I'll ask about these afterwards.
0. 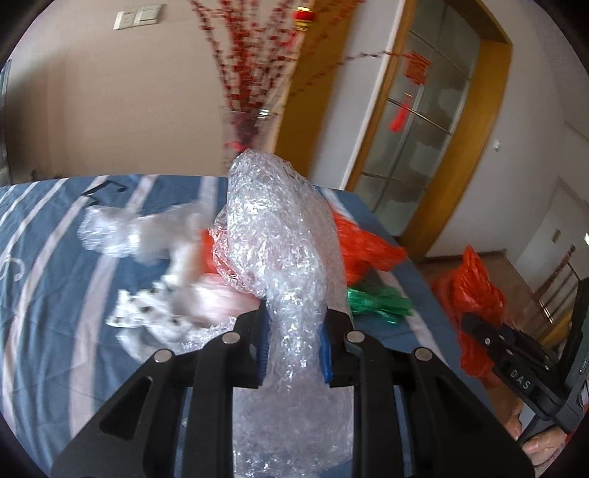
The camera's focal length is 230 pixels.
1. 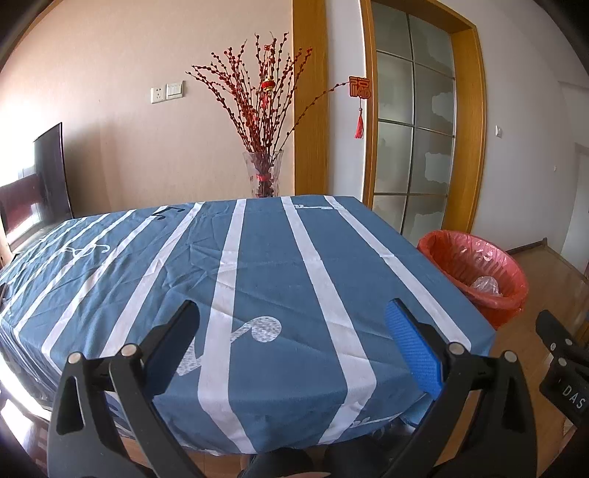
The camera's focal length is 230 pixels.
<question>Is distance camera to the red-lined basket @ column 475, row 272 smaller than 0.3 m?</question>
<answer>no</answer>
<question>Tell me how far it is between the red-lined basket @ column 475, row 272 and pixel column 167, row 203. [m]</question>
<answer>1.284</answer>
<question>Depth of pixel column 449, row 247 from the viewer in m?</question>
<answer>0.476</answer>
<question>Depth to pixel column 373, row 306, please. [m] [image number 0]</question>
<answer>0.246</answer>
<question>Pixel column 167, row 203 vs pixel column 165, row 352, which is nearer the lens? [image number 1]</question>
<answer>pixel column 165, row 352</answer>
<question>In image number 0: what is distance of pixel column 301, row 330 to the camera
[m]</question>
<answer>0.093</answer>
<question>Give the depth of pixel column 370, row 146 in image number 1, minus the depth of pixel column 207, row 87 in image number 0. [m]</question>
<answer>0.404</answer>
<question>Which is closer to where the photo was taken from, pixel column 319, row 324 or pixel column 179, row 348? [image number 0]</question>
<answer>pixel column 319, row 324</answer>
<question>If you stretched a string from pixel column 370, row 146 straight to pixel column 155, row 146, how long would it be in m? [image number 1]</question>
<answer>1.053</answer>
